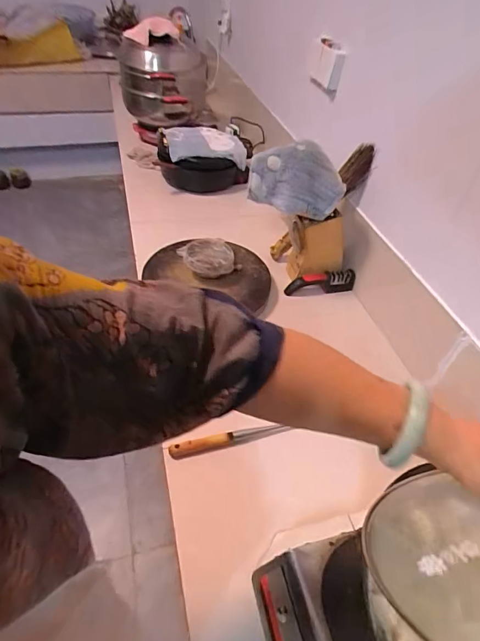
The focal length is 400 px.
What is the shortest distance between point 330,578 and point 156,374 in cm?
43.3

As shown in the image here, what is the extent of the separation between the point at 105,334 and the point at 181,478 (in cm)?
54.6

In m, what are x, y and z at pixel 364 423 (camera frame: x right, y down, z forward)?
(0.099, 0.082, 0.317)

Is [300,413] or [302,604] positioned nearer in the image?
[300,413]

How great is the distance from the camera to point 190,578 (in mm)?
634

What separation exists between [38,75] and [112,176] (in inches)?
22.35

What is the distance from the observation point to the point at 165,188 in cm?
145.5

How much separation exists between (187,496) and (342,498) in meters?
0.288

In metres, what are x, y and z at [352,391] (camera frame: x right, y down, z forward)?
(0.090, 0.056, 0.316)

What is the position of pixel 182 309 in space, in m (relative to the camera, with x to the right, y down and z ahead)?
(-0.046, -0.009, 0.316)

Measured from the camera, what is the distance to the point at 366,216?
41.41 inches

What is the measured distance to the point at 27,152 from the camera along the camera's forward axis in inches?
85.56

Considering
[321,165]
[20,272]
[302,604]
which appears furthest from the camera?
[321,165]

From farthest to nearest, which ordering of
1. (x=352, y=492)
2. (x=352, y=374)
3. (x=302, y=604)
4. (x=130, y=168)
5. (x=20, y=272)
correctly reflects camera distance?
(x=130, y=168) → (x=352, y=492) → (x=302, y=604) → (x=352, y=374) → (x=20, y=272)

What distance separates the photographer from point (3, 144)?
214.8 centimetres

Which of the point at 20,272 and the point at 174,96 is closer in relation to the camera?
the point at 20,272

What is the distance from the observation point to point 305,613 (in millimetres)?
509

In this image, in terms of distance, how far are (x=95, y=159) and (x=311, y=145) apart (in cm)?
169.2

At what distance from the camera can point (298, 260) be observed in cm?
109.3

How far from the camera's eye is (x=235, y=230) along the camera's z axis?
1380 mm

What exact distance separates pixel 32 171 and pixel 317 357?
2500 millimetres

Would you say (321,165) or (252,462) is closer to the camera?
(252,462)

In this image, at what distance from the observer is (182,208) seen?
146.2 centimetres
